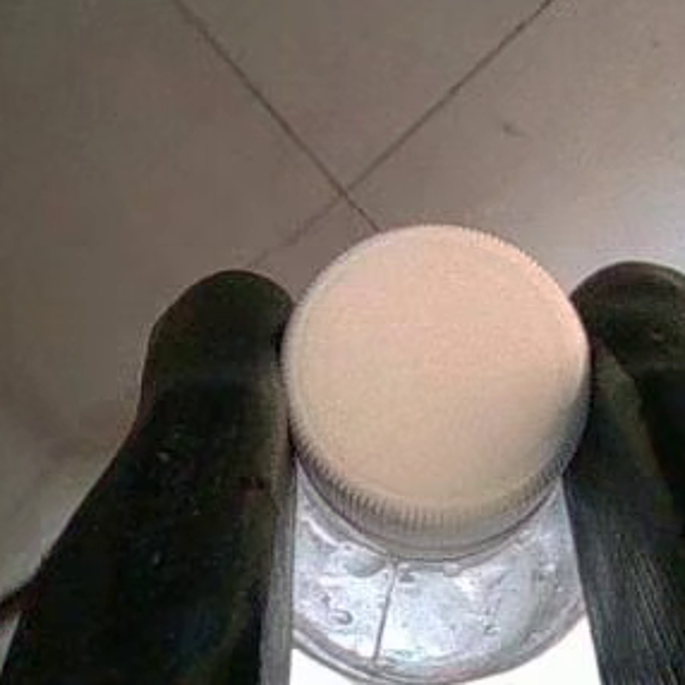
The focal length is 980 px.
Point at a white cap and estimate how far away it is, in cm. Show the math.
Pixel: (434, 350)
Opposite edges: (313, 284), (553, 484)
Apparent span = √((553 - 313)² + (484 - 284)²) = 312 px
Real span ≈ 2.7 cm
Depth = focal length × real span / apparent span = 980 × 2.7 / 312 = 8.5 cm
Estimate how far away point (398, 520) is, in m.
0.082
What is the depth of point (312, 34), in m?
0.633
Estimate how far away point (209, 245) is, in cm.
69.3
